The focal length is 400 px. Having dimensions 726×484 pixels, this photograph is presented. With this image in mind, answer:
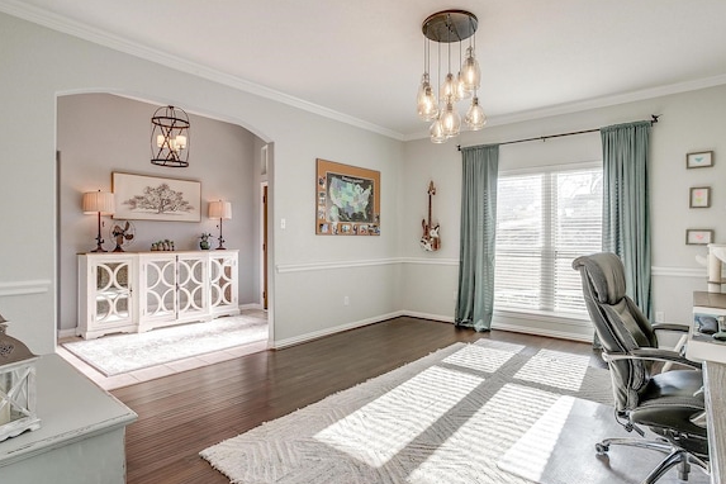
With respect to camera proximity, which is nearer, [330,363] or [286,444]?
[286,444]

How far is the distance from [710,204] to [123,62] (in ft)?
17.4

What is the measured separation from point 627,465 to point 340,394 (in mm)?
1834

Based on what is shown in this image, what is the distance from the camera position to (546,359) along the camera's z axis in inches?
153

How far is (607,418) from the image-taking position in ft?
8.48

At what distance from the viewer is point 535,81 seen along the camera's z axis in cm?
383

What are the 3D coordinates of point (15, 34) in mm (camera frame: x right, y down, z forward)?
(-2247, -1342, 2644)

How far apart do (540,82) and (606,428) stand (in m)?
3.06

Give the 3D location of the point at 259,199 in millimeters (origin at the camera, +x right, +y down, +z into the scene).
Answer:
(-1774, -726, 6896)

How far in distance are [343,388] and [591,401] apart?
1.83 m

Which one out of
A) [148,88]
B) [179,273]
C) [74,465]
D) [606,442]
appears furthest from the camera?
[179,273]

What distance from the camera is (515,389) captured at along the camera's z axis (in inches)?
123

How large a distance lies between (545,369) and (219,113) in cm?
380

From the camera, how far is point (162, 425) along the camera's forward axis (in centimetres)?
259

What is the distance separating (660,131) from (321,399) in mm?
4181

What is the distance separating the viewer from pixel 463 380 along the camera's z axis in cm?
330

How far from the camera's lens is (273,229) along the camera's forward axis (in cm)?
429

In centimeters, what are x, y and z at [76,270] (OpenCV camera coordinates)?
(-357, 36, 508)

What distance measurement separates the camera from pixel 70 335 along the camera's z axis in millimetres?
4962

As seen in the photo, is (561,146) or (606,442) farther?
(561,146)

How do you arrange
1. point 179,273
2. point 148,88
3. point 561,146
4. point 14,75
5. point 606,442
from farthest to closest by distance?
1. point 179,273
2. point 561,146
3. point 148,88
4. point 14,75
5. point 606,442

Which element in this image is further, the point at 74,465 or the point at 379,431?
the point at 379,431

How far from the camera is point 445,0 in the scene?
98.6 inches
